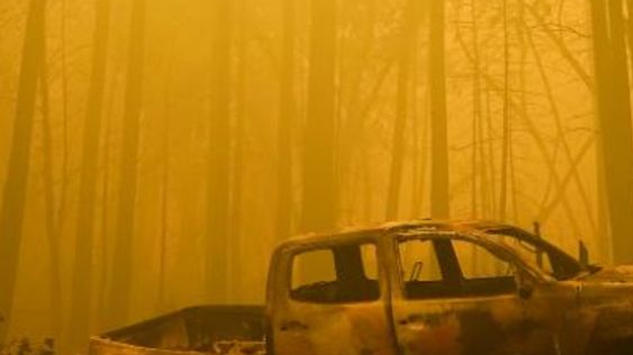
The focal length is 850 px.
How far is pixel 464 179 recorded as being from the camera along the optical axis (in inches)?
1378

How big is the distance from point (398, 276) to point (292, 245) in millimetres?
998

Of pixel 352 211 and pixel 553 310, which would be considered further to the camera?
pixel 352 211

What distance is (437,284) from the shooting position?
7826 mm

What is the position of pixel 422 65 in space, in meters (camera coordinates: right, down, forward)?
(4.20, -4.48, 33.88)

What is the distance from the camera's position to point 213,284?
2063 cm

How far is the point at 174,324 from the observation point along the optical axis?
861 cm

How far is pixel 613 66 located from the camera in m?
15.6

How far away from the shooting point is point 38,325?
31176mm

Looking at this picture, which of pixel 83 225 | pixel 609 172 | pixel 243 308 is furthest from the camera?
pixel 83 225

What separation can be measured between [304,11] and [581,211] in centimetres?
3818

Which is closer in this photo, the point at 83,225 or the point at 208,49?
the point at 83,225

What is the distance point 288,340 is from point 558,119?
26858 mm

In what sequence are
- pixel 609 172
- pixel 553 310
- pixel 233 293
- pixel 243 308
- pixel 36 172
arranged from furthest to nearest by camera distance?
pixel 36 172 → pixel 233 293 → pixel 609 172 → pixel 243 308 → pixel 553 310

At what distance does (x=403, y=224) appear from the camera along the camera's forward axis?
7.23 m

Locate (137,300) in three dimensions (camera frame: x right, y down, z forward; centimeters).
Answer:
(-787, 539, 3718)

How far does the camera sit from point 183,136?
3043cm

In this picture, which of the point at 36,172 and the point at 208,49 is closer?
the point at 208,49

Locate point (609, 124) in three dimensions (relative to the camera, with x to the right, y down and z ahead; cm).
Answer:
(522, -97, 1543)

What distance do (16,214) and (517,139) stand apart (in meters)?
29.3

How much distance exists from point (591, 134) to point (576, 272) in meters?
30.4

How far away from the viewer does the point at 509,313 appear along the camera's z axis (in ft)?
22.0

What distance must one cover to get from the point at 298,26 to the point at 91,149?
13501 mm
